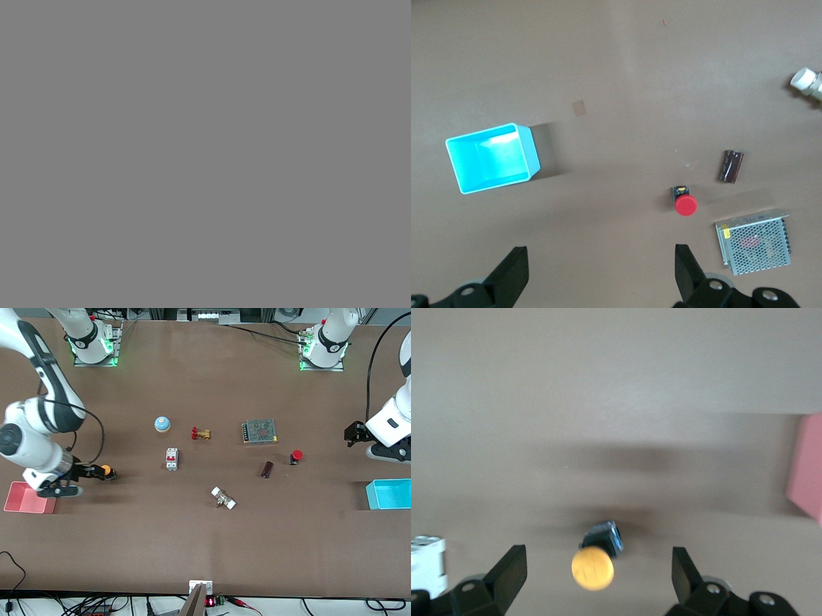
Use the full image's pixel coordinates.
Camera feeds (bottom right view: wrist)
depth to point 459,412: 12 inches
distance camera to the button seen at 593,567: 9 inches
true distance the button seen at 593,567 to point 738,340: 11 inches
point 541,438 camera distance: 12 inches
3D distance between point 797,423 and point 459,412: 15 inches
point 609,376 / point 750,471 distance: 7 inches
